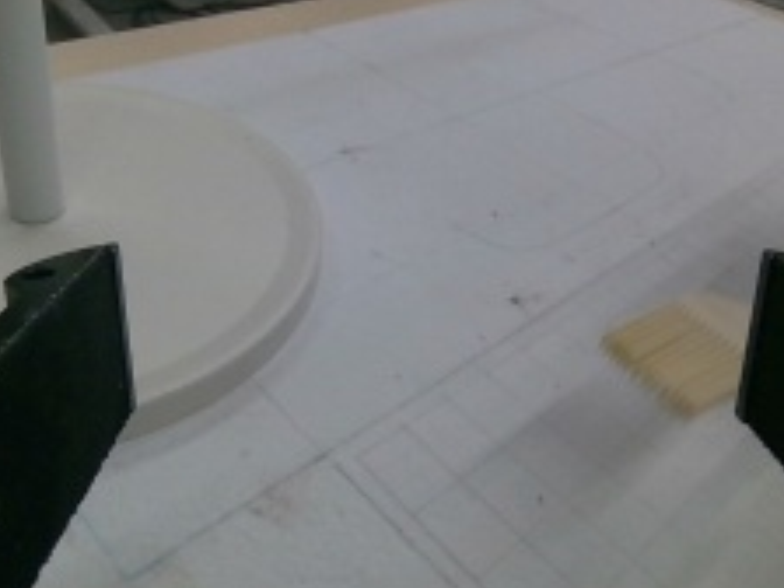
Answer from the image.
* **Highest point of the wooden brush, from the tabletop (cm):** 5.2
